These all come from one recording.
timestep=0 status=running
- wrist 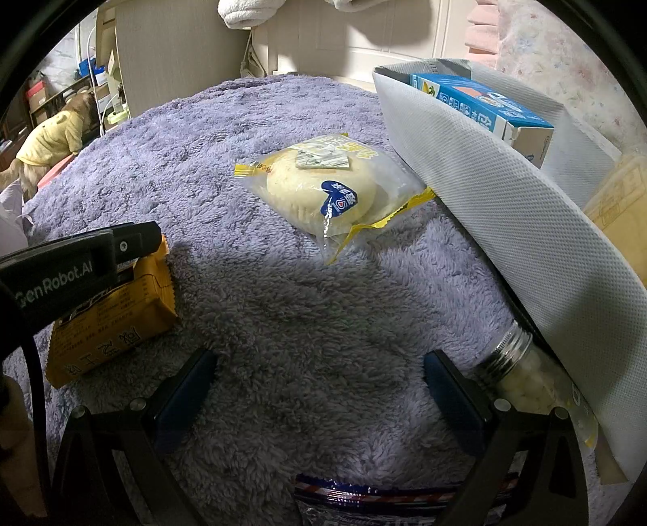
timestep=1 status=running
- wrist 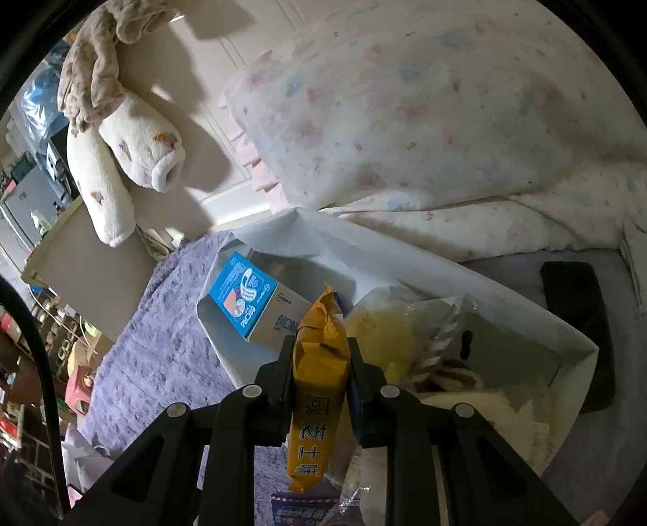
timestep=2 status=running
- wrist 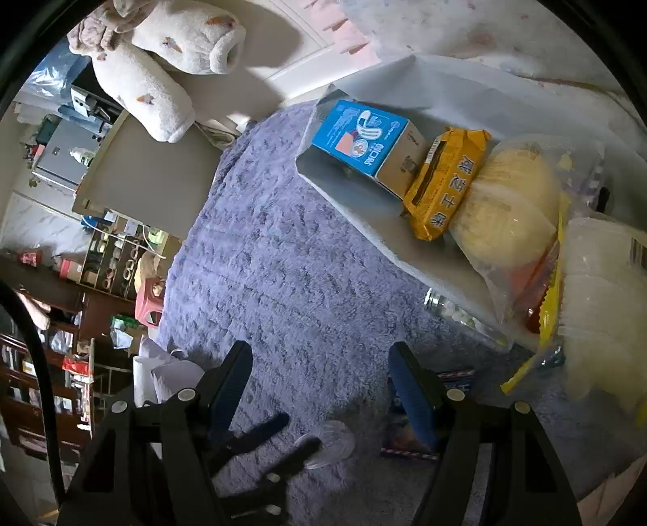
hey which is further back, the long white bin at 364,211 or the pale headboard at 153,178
The pale headboard.
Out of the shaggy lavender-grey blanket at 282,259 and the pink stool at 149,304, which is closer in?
The shaggy lavender-grey blanket.
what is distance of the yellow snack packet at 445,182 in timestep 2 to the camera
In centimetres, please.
~13.9cm.
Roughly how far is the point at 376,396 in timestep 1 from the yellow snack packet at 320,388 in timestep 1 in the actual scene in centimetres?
~2.1cm.
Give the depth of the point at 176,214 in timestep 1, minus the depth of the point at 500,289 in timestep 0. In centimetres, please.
44.5cm.
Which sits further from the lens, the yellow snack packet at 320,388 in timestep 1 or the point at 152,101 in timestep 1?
The point at 152,101 in timestep 1.
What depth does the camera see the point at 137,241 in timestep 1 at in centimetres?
~63.2cm.
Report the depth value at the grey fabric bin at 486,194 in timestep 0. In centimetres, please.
~9.0cm.
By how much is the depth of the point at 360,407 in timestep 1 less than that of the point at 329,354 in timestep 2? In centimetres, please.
18.4cm.
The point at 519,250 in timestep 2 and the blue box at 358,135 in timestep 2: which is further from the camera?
The blue box at 358,135 in timestep 2.
